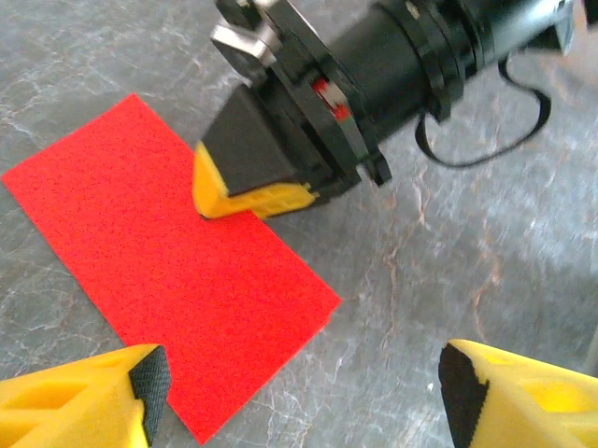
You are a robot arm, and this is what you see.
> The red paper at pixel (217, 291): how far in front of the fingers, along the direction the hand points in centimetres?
8.6
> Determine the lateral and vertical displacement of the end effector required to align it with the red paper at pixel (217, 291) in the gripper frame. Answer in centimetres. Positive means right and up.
-4.2, -4.1
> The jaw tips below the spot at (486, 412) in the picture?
no
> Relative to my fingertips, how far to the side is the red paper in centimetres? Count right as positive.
-4.2
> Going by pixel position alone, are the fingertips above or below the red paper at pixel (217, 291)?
below
